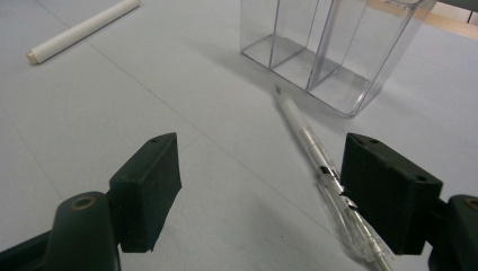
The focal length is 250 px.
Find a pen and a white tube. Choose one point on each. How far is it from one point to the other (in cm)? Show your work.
Pen: pixel (361, 235), depth: about 13.1 cm
White tube: pixel (78, 32), depth: about 24.8 cm
Difference in the image plane: about 28.0 cm
Depth difference = 24.8 - 13.1 = 11.7 cm
Straight-line distance = sqrt(difference in the image plane^2 + depth difference^2) = sqrt(28.0^2 + 11.7^2) = 30.3 cm
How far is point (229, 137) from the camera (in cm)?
17.8
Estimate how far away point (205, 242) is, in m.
0.13
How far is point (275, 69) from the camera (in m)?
0.23
